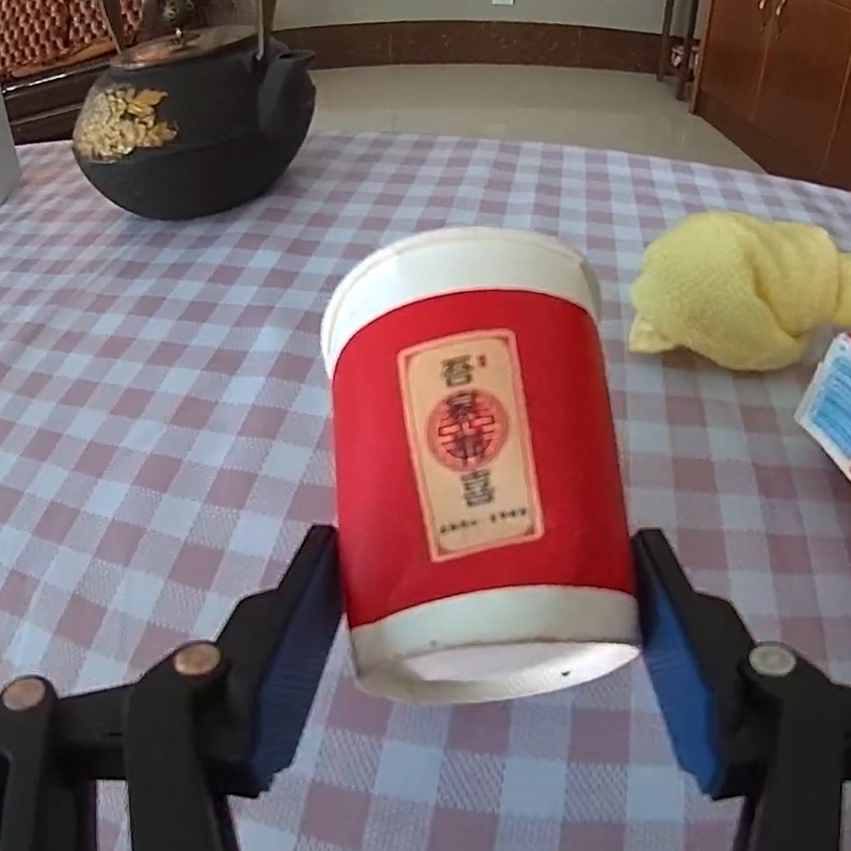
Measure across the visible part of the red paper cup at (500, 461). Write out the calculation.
True span ≈ 5.2 cm
Endpoints: (337, 480), (615, 448)
Span in the image = √((615 - 337)² + (480 - 448)²) = 280 px
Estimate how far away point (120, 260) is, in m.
0.284
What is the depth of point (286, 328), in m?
0.244
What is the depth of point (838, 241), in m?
0.320
